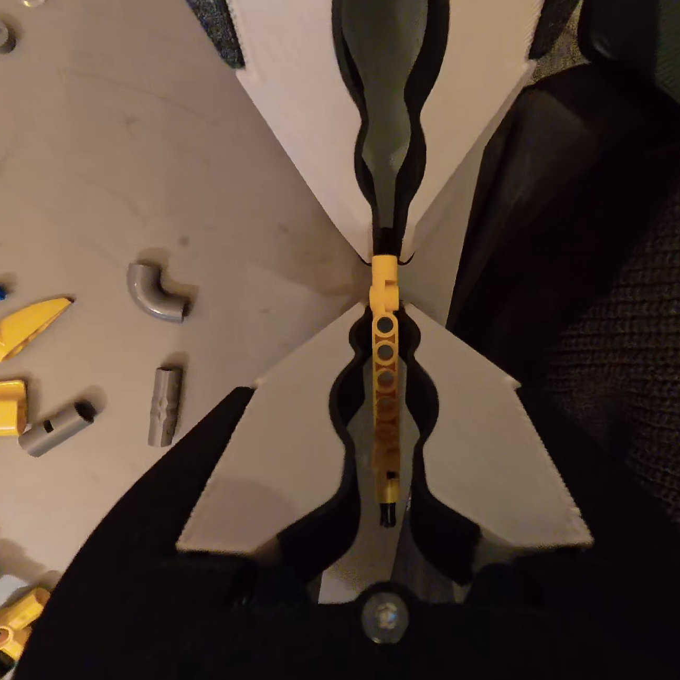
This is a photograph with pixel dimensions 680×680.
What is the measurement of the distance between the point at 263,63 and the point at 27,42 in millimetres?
80

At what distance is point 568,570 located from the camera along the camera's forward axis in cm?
5.7

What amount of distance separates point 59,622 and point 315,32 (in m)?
0.103

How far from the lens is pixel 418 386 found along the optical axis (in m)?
0.101

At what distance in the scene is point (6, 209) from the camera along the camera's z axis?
0.420ft

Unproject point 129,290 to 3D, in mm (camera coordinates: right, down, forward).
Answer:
(-59, -14, 132)

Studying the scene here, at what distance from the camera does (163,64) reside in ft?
0.435

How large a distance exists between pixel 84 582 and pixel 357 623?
0.130ft

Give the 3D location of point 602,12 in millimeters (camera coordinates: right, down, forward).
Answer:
(163, -200, 244)

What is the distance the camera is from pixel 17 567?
0.138 meters

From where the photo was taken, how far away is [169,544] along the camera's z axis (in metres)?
0.067

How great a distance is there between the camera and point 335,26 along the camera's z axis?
0.082 m

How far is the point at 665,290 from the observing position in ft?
0.475

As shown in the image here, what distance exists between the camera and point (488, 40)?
0.082m

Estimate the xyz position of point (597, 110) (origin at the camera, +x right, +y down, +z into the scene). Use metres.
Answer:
(0.174, -0.152, 0.264)

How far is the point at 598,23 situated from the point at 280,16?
10.70 inches
